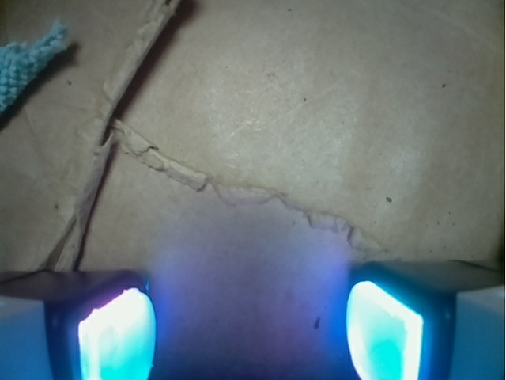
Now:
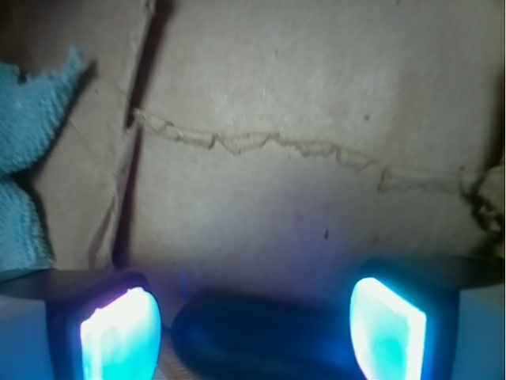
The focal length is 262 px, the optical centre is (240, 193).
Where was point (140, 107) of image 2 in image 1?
[122, 118]
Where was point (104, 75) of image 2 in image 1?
[85, 66]
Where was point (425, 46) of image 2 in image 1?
[461, 137]
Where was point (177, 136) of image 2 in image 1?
[161, 166]
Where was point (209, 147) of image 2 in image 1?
[198, 189]
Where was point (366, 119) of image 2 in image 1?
[388, 201]
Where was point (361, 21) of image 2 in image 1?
[403, 93]
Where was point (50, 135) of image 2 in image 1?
out of view
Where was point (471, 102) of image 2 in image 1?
[492, 207]
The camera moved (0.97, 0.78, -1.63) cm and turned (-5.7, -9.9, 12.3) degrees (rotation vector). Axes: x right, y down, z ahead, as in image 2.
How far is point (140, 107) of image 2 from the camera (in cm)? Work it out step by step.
In image 1: (122, 118)
Lens distortion: small
With the camera's turn undone = (122, 118) rotated by (5.7, 9.9, -12.3) degrees = (155, 117)
Disparity in x = 155 - 140 = 15 px
Pixels from centre = 155 - 240 = -85 px
Depth = (focal length * move right - pixels from centre * move ahead) / disparity = (262 * 0.97 - (-85) * (-1.63)) / 15 = (254.14 - 138.55) / 15 = 115.59 / 15 = 7.7 cm
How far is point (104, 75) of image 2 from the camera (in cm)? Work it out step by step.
In image 1: (85, 66)
Lens distortion: too large to triangulate
Depth ≈ 8.1 cm
